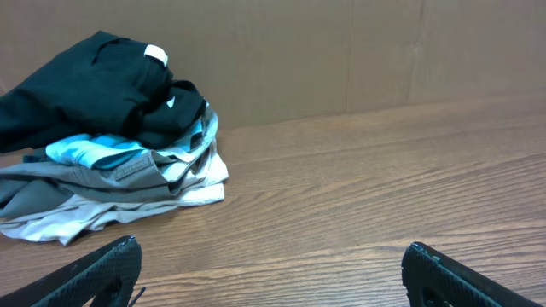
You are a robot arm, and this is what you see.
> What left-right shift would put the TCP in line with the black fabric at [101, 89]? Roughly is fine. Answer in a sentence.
The side-to-side move that centers the gripper on the black fabric at [101, 89] is 0.21 meters to the left.
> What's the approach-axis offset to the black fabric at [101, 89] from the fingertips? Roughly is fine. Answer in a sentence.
Depth-wise, along the approach, the black fabric at [101, 89] lies in front of the fingers by 0.26 meters.
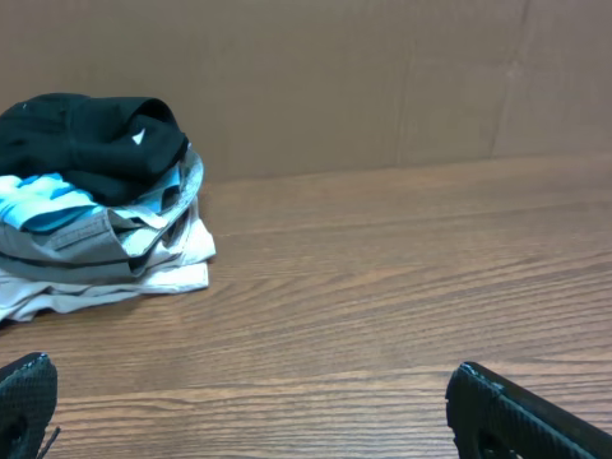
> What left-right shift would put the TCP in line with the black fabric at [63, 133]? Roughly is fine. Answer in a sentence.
The side-to-side move that centers the gripper on the black fabric at [63, 133] is 0.19 meters to the left.
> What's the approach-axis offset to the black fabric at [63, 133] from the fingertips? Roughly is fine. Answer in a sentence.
Depth-wise, along the approach, the black fabric at [63, 133] lies in front of the fingers by 0.34 meters.
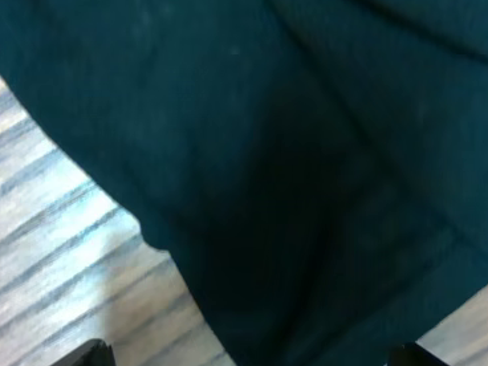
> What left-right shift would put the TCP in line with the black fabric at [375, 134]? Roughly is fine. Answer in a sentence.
The side-to-side move that centers the gripper on the black fabric at [375, 134] is 0.03 meters to the right.
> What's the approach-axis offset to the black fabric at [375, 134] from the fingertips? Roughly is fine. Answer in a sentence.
Depth-wise, along the approach, the black fabric at [375, 134] lies in front of the fingers by 0.04 meters.
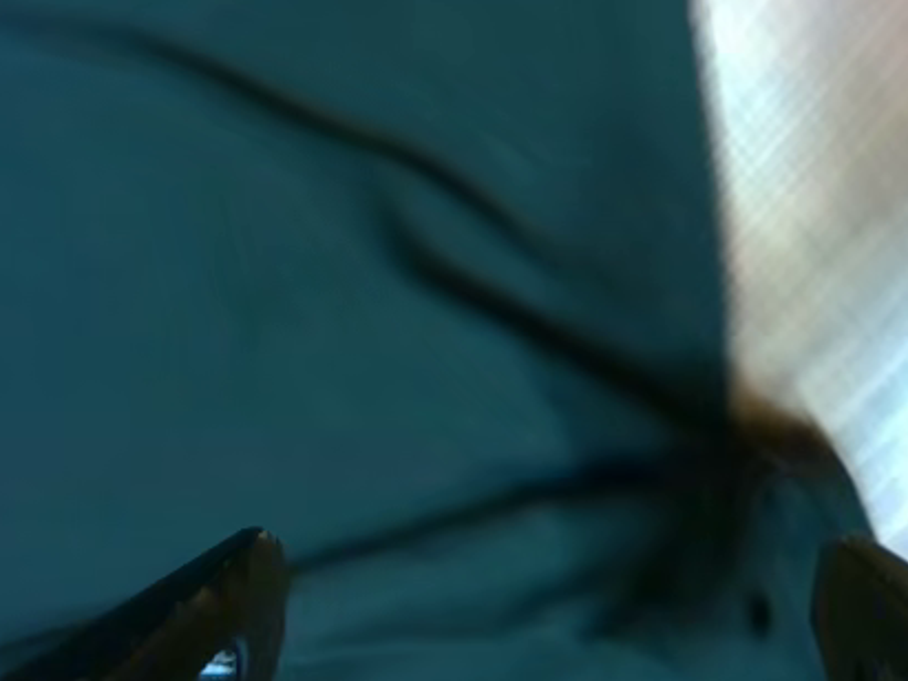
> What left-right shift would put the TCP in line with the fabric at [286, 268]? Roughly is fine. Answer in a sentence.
The side-to-side move that centers the gripper on the fabric at [286, 268] is 0.08 meters to the left.
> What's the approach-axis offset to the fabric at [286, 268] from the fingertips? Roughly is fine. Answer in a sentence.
Depth-wise, along the approach, the fabric at [286, 268] lies in front of the fingers by 0.13 meters.
